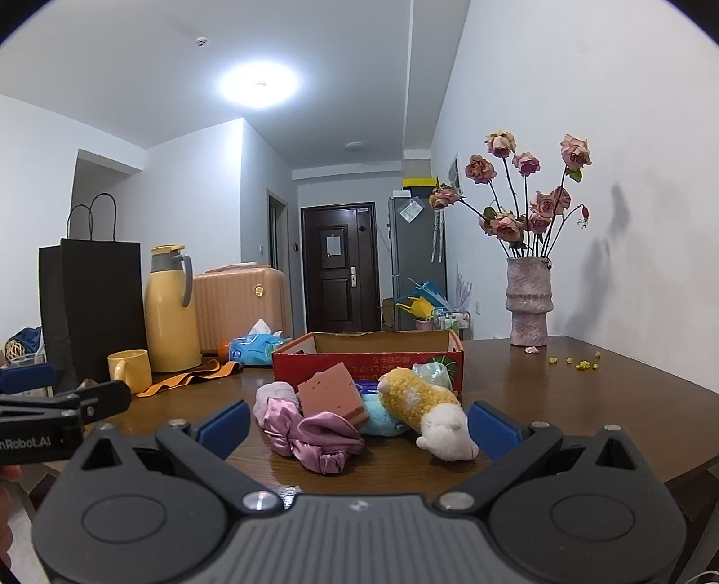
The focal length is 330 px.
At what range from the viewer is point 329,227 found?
507.7 centimetres

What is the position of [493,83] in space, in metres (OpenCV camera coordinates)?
(0.660, -1.195, 1.241)

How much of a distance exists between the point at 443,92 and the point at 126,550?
315.2cm

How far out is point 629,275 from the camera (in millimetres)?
597

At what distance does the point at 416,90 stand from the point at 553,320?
7.812ft

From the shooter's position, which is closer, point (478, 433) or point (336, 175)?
point (478, 433)

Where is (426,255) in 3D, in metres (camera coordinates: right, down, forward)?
(0.675, -0.704, 3.326)

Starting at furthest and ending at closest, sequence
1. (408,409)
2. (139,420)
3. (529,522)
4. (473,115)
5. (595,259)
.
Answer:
(473,115) → (595,259) → (139,420) → (408,409) → (529,522)

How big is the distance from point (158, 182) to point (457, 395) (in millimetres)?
3819

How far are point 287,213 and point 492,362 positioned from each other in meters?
4.344

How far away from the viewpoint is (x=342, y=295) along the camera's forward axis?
17.042 ft

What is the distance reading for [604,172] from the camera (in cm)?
62.3

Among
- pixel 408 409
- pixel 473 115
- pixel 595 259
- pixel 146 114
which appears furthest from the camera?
pixel 146 114

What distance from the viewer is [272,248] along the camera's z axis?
13.493ft

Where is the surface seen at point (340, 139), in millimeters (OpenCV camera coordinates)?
(-250, -2304, 3693)

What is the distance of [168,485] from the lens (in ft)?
0.177

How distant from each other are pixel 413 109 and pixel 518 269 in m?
2.705

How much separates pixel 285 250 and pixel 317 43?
2.989 metres

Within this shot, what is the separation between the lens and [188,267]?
702 millimetres

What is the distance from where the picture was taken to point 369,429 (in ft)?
1.268

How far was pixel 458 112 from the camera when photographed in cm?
203.5

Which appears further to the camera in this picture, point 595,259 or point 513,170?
point 513,170
